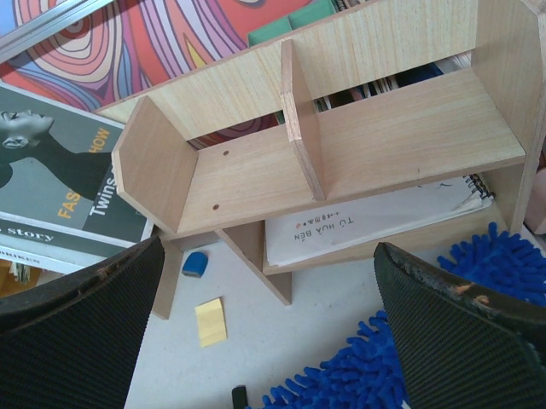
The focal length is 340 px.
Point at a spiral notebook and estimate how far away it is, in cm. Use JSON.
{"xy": [300, 236], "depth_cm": 47.5}
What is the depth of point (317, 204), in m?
0.358
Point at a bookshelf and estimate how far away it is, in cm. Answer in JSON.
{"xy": [473, 119], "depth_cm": 33.5}
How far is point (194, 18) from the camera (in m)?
0.616
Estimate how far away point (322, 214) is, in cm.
48.1
